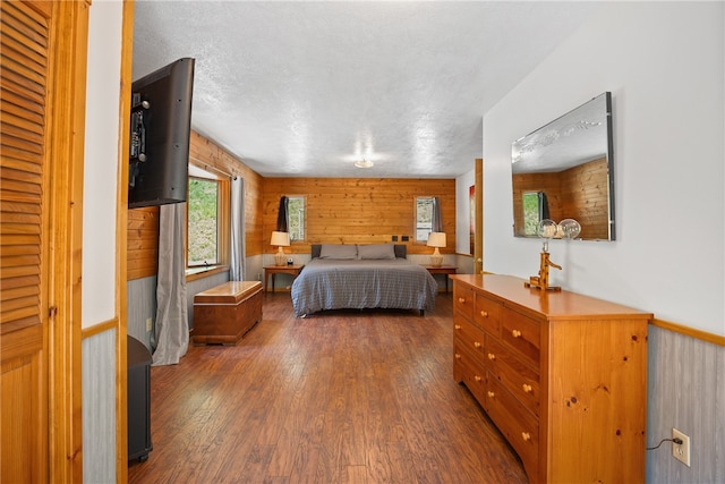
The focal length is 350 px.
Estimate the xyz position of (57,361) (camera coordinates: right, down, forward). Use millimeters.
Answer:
(-932, 363, 1072)

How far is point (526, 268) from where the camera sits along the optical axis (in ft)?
8.17

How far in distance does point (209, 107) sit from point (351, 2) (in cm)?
192

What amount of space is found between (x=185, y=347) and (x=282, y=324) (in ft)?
4.21

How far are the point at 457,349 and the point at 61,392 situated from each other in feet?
7.37

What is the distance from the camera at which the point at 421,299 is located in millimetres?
4805

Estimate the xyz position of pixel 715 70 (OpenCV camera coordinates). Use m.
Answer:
(1.22, -0.59, 1.21)

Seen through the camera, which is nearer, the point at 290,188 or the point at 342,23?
the point at 342,23

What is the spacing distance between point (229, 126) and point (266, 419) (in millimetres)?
2884

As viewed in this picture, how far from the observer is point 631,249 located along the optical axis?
1582 millimetres

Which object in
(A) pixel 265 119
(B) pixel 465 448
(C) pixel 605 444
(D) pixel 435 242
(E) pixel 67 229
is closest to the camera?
(E) pixel 67 229

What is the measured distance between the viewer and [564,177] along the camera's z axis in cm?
204

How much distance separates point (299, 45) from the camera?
208cm

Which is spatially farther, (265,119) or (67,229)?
(265,119)

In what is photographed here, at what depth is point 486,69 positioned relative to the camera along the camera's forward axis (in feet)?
7.70

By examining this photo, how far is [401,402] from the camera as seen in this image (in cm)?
234

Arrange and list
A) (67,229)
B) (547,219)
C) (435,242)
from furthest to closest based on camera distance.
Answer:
(435,242), (547,219), (67,229)

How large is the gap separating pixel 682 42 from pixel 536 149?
0.98 meters

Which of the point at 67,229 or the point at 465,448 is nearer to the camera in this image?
the point at 67,229

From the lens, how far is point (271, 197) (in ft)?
23.0

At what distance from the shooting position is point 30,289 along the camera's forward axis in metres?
1.01

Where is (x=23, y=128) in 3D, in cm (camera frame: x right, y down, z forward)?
(-94, -31, 98)

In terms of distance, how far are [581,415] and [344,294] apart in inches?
141
